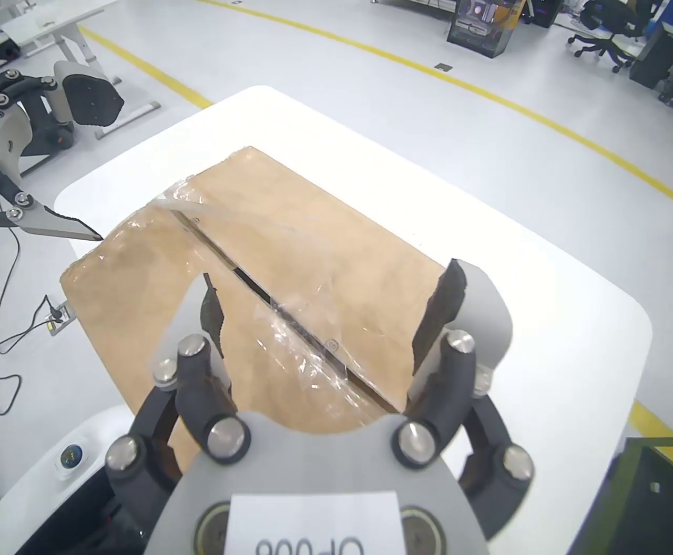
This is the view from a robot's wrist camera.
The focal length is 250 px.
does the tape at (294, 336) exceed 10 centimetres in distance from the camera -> yes
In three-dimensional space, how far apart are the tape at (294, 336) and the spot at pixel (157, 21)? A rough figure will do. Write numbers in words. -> four hundred ten centimetres
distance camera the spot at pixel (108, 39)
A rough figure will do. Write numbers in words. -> two hundred forty centimetres
